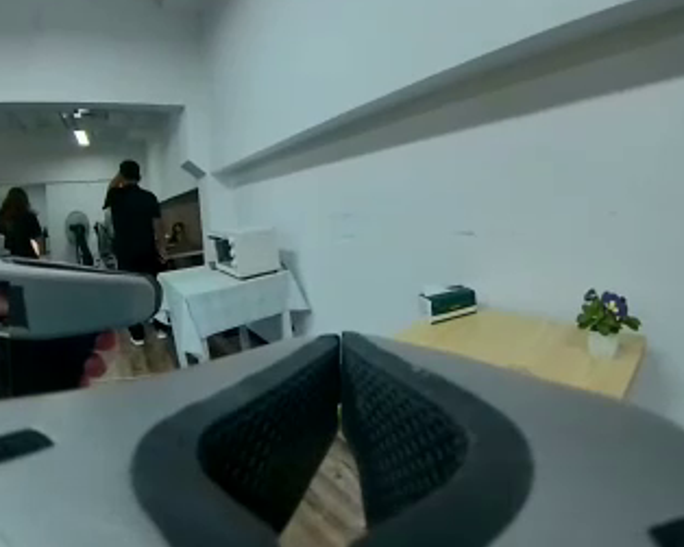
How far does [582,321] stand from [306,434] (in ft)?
2.42

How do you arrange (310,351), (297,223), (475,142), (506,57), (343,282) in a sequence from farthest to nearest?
(297,223)
(343,282)
(475,142)
(506,57)
(310,351)

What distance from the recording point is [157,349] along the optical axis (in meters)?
2.62

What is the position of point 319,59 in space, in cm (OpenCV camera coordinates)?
(-9.8, -87.1, 115.3)

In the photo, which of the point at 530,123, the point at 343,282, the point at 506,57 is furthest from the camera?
the point at 343,282

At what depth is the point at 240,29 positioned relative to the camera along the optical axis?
1678 millimetres

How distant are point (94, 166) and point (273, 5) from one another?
4.54 metres

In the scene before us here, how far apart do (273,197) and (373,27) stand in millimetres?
1310

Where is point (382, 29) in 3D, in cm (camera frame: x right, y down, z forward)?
(13.8, -78.6, 86.6)

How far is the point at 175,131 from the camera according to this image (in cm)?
273.7

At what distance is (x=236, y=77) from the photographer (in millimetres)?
1827

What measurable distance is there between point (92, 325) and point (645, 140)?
97.6 cm

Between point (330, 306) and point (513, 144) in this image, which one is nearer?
point (513, 144)

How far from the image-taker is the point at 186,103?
2299 millimetres

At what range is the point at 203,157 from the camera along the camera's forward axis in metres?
2.47

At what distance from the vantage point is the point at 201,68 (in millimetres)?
2318

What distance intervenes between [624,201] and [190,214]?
404.5cm

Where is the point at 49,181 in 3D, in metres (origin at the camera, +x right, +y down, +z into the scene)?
(-4.391, -1.064, 3.797)

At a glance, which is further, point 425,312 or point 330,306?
point 330,306

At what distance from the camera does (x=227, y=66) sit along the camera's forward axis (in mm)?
1930

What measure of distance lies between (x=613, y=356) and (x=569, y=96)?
631 millimetres

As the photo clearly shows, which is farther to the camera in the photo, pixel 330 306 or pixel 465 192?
pixel 330 306

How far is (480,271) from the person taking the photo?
1.02 metres
